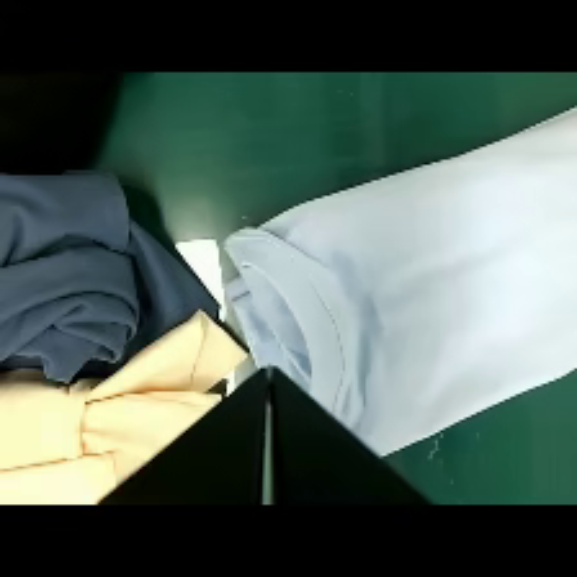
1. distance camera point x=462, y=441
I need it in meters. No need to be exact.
0.42 meters.
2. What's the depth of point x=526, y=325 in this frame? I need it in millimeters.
408 millimeters.
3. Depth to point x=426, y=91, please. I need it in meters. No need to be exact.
0.41 meters.
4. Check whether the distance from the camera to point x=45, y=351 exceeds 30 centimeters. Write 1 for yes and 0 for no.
1
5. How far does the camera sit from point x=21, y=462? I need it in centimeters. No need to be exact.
40 centimeters.
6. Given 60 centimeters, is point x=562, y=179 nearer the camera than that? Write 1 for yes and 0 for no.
1
